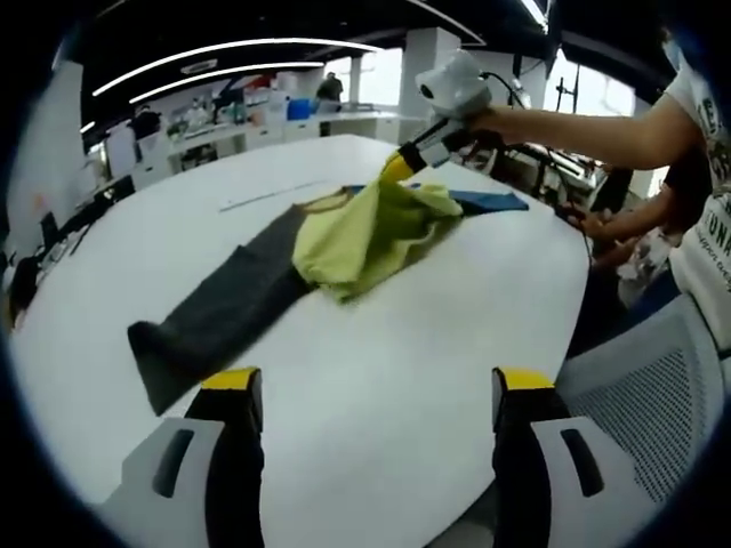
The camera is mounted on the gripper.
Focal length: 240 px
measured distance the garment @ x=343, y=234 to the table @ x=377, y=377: 17 cm.
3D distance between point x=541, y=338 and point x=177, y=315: 41 cm.
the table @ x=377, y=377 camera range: 19 cm.
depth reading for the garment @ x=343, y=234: 29 cm.
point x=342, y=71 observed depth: 454 cm.
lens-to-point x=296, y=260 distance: 29 cm.
